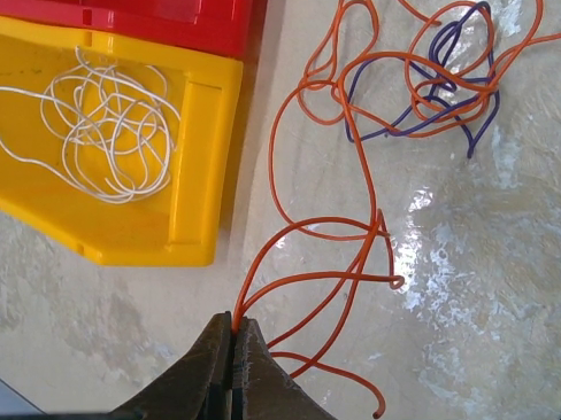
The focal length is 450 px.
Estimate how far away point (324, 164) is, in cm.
24.9
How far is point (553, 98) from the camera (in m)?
0.186
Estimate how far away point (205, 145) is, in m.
0.244
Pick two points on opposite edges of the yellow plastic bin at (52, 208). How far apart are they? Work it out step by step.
Real span ~ 11.9 cm
Opposite edges: (72, 249), (105, 33)
Span in pixels = sqrt((105 - 72)**2 + (249 - 33)**2) = 219 px
